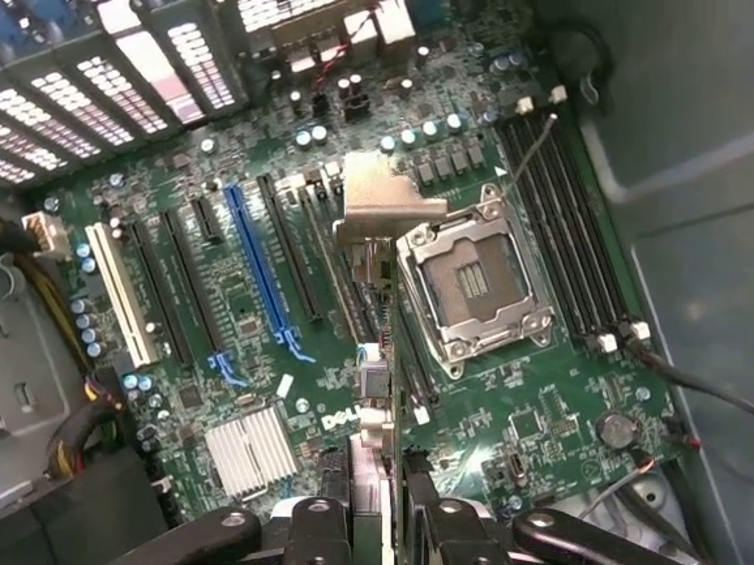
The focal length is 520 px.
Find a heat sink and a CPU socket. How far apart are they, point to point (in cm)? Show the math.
Heat sink: at (247, 450), depth ≈ 29.7 cm
CPU socket: at (476, 281), depth ≈ 30.1 cm
Offset in the image plane ≈ 16.6 cm
Depth offset = 30.1 - 29.7 = 0.4 cm
Total distance = √(offset in the image plane² + depth offset²) = √(16.6² + 0.4²) = 16.6 cm
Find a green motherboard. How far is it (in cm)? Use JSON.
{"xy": [543, 418], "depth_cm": 30.5}
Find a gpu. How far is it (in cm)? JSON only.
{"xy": [376, 379], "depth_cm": 14.9}
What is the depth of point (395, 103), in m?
0.303
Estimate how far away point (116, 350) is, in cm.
30.3
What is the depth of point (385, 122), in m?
0.303
